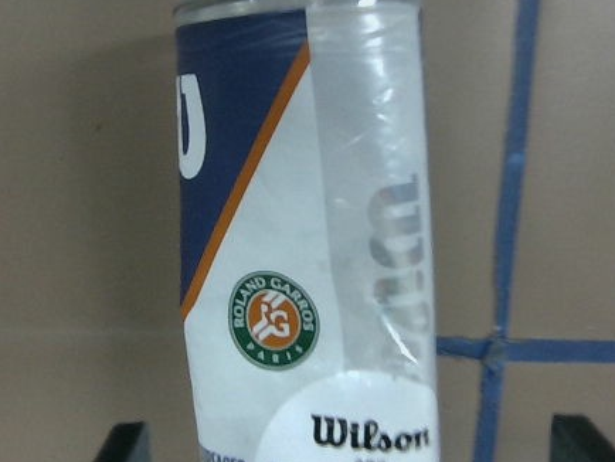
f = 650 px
What's the straight distance from point (445, 224) over to point (257, 295)?
A. 11.9 cm
B. 7.5 cm
A
Does point (257, 295) fall at a range of less than 9.4 cm from the camera?
A. Yes
B. No
B
What is the depth value of point (150, 372)?
A. 15.0 cm
B. 25.6 cm
B
distance point (551, 406) and point (523, 454)
Report lengths in centimeters.
2.5 cm.
Depth reading at point (523, 454)?
A. 80.7 cm
B. 49.5 cm
C. 30.3 cm
C
